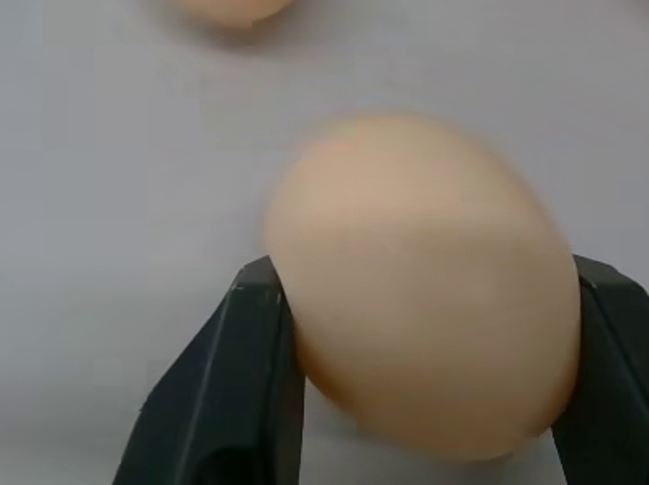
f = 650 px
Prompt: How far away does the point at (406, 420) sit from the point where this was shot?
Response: 74 millimeters

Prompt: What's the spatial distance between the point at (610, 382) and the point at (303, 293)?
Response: 36 millimeters

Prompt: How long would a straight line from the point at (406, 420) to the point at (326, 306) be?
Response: 16 millimeters

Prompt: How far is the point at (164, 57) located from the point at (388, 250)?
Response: 88 millimeters

